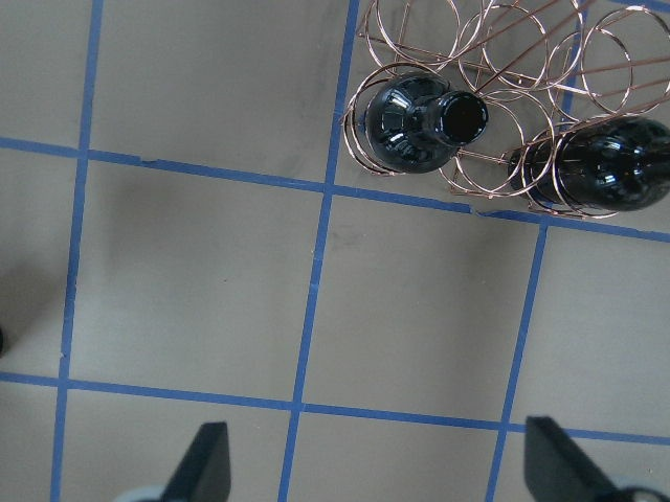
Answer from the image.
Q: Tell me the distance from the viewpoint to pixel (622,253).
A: 53.2 centimeters
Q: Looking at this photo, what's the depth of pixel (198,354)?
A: 51.0 centimeters
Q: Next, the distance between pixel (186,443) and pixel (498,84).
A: 50.0 centimeters
